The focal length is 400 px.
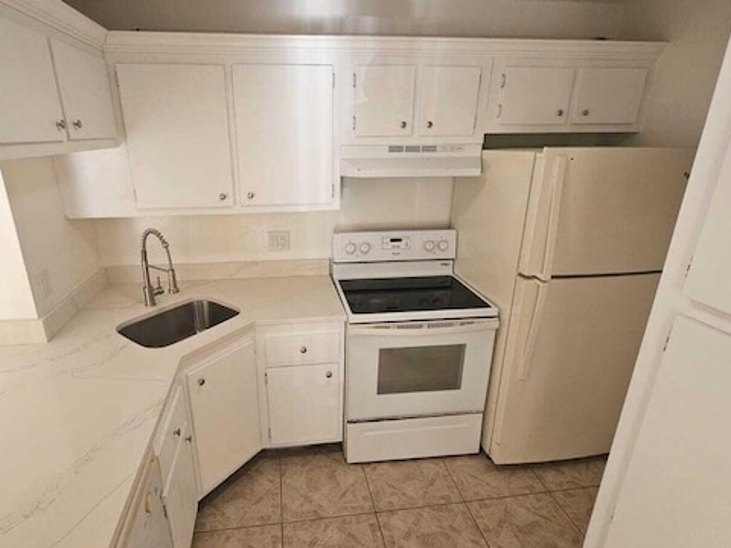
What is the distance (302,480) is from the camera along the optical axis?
6.76 ft

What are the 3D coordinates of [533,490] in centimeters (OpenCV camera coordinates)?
(85, 111, 213)

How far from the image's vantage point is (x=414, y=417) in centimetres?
213

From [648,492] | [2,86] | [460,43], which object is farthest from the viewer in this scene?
[460,43]

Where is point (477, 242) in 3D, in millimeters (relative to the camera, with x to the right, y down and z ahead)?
(588, -168, 2217)

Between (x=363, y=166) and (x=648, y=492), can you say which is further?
(x=363, y=166)

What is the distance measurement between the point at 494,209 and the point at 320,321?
1.02 m

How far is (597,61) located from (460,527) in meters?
2.35

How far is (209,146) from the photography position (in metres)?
1.79

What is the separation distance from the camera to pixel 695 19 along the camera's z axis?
2.07 metres

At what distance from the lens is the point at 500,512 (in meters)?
1.99

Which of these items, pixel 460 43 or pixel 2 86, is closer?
pixel 2 86

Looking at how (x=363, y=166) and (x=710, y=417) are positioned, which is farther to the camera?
(x=363, y=166)

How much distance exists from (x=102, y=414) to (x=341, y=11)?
6.94ft

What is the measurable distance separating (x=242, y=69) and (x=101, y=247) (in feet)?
4.12

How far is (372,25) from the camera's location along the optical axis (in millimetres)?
2098

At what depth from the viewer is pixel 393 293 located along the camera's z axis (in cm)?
226

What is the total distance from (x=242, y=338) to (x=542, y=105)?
1872 mm

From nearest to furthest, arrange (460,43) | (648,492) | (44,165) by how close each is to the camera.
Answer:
(648,492) < (44,165) < (460,43)

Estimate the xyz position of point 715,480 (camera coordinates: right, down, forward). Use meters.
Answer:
(0.86, 0.51, 1.08)

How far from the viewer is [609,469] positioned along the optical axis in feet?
4.53

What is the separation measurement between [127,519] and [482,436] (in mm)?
1882

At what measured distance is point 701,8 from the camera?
6.71ft
